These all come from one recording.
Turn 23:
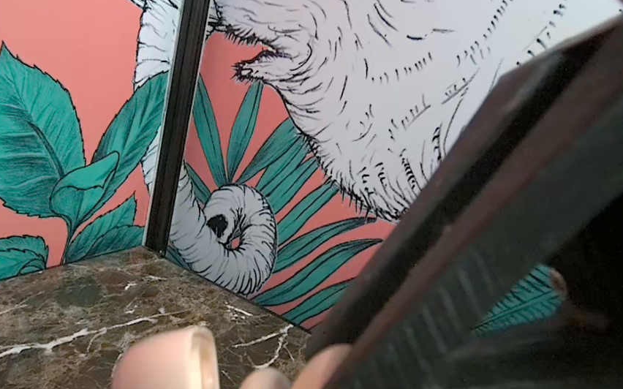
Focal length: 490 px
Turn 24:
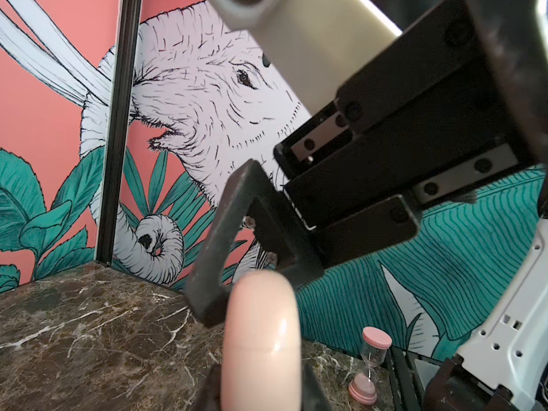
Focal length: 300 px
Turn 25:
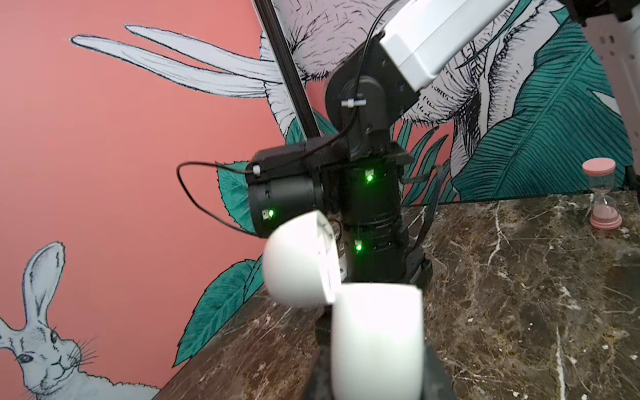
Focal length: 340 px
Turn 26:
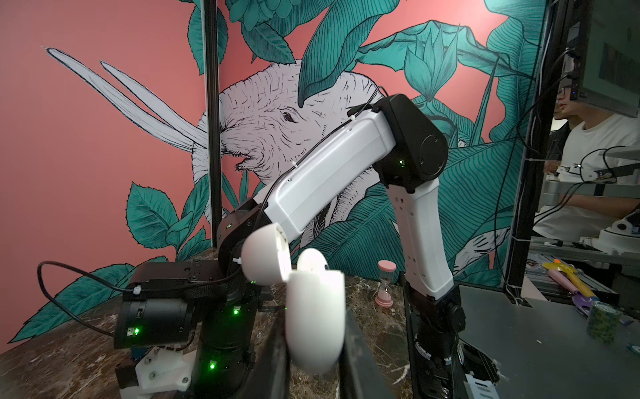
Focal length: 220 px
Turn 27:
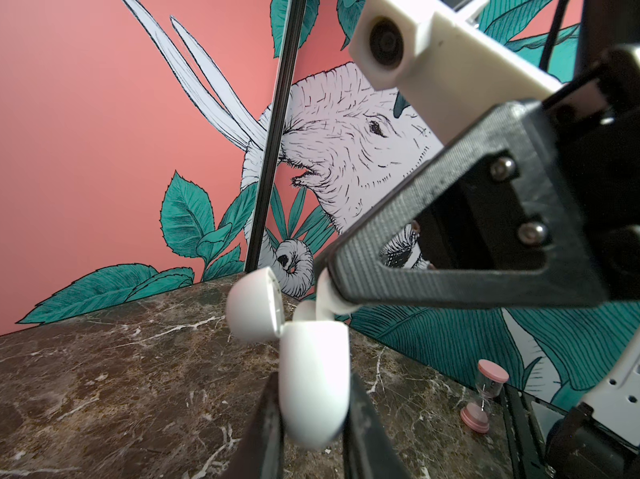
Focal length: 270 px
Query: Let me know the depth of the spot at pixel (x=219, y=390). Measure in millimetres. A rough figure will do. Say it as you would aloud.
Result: Four hundred twelve millimetres.
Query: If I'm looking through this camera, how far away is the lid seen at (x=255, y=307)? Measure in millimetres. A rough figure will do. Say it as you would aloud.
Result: Seventy-seven millimetres.
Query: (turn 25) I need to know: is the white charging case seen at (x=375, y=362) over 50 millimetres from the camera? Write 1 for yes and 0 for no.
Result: 1
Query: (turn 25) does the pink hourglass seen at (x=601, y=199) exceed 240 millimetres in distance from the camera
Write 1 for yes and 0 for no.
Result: 1
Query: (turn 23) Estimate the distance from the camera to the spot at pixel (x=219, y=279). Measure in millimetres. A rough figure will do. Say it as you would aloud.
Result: Eight hundred thirty-nine millimetres.
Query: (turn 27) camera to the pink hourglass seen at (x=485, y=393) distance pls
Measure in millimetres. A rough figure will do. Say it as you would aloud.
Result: Four hundred sixty-eight millimetres.
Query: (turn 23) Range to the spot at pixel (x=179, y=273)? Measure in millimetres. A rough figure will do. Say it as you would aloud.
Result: Seven hundred thirty-six millimetres.
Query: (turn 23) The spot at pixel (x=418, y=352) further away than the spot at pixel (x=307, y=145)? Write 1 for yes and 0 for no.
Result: 0
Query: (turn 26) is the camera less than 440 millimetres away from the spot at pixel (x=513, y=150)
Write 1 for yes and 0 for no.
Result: 0
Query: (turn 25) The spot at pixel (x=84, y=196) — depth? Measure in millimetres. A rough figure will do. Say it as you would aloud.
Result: Six hundred thirty-five millimetres.
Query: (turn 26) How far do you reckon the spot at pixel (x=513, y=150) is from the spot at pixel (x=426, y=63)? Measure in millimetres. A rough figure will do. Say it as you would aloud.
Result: Three hundred twenty-nine millimetres.
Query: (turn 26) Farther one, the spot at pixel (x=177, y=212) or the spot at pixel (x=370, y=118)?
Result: The spot at pixel (x=177, y=212).
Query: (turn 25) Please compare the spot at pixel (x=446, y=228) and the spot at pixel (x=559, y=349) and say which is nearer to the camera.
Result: The spot at pixel (x=559, y=349).
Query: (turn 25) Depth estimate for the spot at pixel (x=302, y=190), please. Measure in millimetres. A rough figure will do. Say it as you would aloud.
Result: Two hundred eighty-four millimetres.
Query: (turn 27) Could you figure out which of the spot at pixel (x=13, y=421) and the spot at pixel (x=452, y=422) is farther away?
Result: The spot at pixel (x=452, y=422).
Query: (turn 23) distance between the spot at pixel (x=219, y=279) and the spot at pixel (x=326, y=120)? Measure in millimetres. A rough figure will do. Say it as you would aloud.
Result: Three hundred nineteen millimetres.
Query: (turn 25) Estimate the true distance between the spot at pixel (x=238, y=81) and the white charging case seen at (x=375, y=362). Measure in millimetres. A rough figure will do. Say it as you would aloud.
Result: Eight hundred sixty-three millimetres.
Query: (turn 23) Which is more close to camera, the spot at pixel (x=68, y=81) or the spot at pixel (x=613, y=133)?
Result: The spot at pixel (x=613, y=133).
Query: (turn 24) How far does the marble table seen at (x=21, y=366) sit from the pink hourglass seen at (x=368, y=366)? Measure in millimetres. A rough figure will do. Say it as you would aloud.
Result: Five hundred six millimetres.
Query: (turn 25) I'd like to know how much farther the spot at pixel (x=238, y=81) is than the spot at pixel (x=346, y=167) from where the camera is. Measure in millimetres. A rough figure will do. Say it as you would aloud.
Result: Five hundred seventy-two millimetres.
